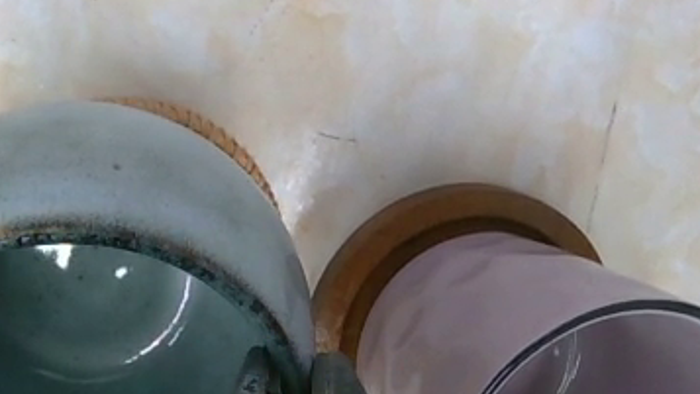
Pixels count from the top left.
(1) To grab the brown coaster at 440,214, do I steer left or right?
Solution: right
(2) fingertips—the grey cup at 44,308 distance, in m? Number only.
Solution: 0.077
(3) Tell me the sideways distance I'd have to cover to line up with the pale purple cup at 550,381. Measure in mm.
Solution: right 81
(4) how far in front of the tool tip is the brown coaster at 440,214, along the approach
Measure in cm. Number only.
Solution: 8.6
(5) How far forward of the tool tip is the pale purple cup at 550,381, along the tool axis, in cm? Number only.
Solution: 5.4
